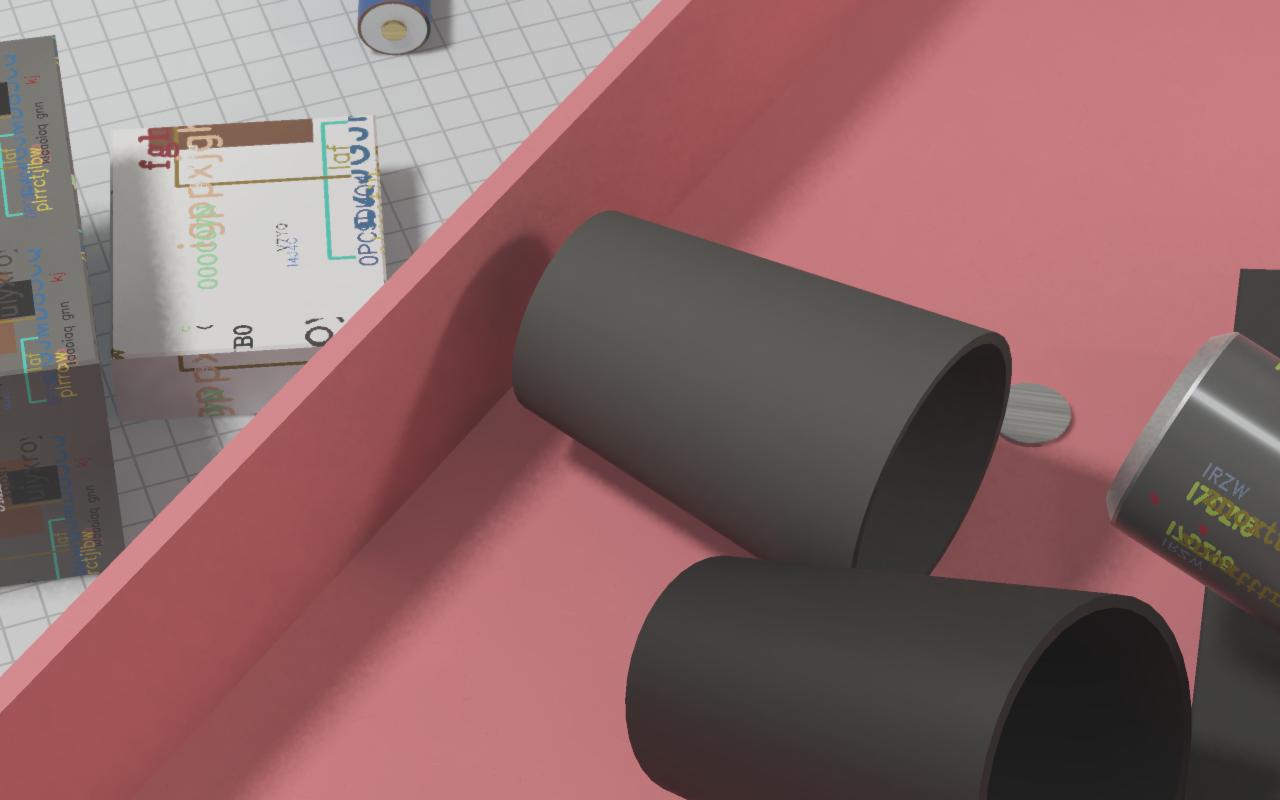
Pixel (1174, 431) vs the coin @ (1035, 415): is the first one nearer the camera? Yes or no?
Yes.

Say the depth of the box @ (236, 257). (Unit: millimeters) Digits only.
1047

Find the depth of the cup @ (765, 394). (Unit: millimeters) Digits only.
951

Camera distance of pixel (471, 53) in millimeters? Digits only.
1140

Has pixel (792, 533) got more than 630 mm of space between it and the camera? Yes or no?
Yes.

